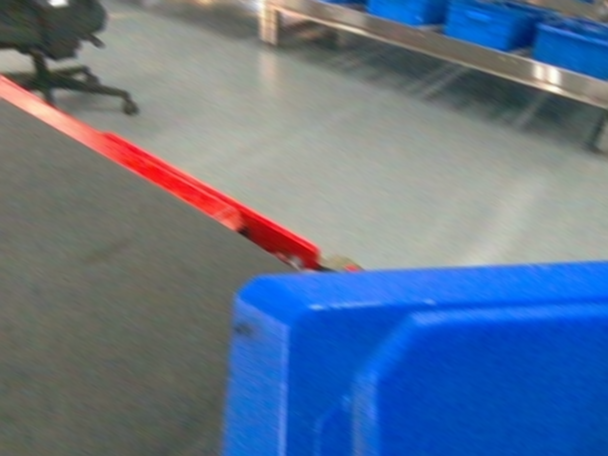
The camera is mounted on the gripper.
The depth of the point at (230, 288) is 482 mm.
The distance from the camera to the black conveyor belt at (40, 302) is 461 mm.
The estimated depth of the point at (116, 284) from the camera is 481 mm.
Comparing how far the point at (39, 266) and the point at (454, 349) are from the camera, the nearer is the point at (454, 349).
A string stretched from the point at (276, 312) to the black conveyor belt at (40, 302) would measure 439 mm.
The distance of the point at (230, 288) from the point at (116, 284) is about 93 mm.
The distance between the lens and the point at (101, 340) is 431 mm.
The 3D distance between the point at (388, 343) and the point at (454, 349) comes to 7 mm.
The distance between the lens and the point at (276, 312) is 73 mm.
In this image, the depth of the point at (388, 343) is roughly 62 mm.
